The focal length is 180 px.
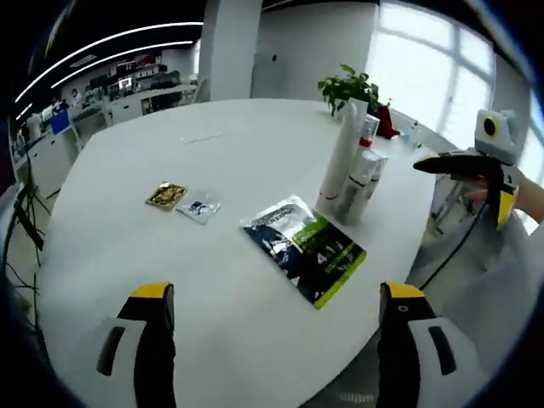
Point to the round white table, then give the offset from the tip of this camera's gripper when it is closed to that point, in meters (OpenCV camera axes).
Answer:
[221,144], offset (-0.144, -0.209, 0.328)

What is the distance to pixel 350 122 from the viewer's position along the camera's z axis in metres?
0.198

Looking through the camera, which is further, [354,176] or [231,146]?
[231,146]

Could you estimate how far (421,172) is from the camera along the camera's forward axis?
0.591 m

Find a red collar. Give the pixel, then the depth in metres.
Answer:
(365, 142), 0.249 metres

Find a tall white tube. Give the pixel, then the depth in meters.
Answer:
[343,153], 0.229 meters

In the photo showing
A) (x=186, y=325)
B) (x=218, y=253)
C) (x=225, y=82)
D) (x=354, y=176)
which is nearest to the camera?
(x=186, y=325)

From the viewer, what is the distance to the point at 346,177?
0.827 ft

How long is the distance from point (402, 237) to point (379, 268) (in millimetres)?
107

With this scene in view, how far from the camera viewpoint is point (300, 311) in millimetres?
174

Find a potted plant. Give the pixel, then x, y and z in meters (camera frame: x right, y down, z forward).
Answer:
(348, 84), at (0.387, -0.633, 0.748)

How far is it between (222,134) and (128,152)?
11.94 inches

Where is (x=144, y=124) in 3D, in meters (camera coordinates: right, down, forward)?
(-0.567, -0.343, 0.571)

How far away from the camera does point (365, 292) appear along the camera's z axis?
0.195 meters

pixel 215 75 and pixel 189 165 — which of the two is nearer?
pixel 189 165

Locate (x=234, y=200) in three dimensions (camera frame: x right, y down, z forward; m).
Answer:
(-0.070, -0.006, 0.295)

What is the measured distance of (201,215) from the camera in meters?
0.259

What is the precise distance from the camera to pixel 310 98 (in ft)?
8.290

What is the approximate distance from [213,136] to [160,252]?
400 mm

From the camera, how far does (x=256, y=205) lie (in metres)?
0.295

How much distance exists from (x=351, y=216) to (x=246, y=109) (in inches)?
30.49
